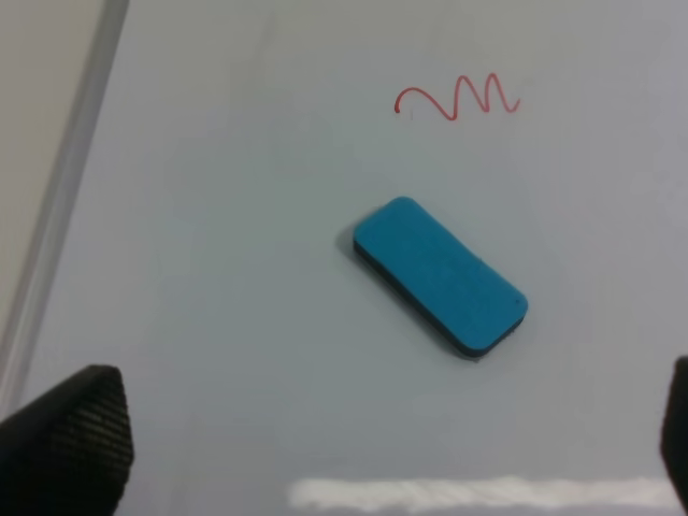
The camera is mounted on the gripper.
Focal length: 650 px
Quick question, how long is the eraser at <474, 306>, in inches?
4.3

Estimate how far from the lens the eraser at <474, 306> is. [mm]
369

